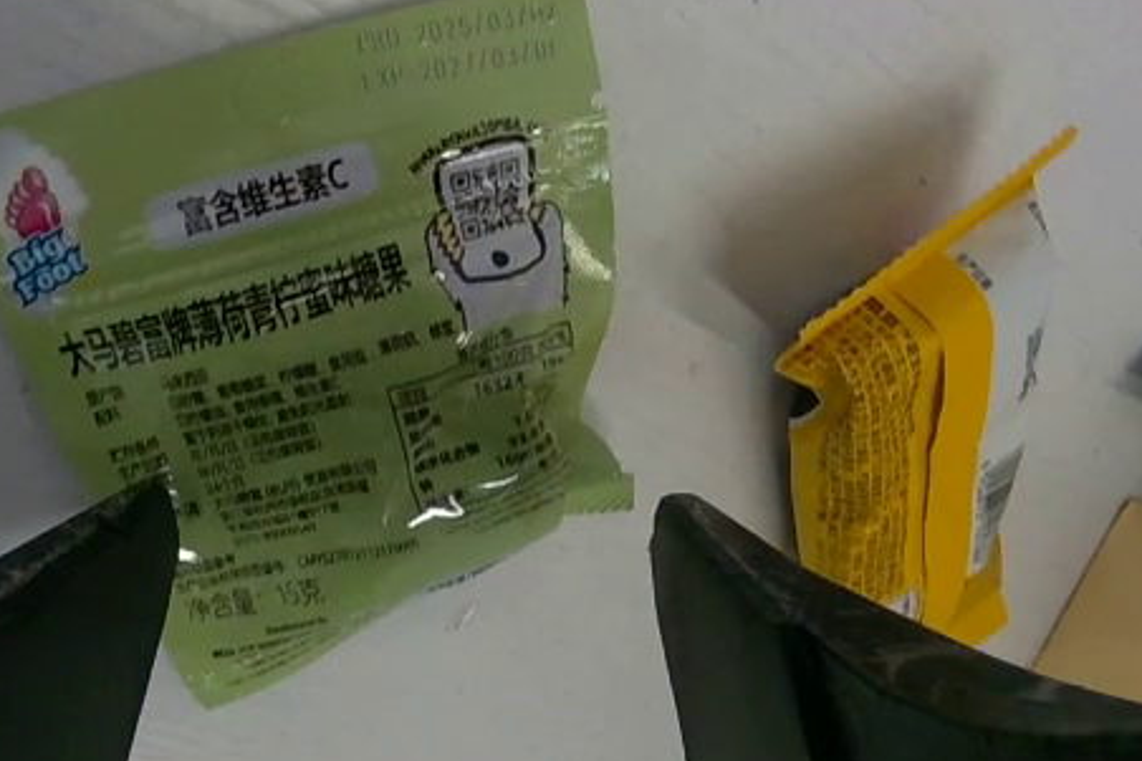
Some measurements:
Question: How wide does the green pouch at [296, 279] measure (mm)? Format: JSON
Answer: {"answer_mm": 88}

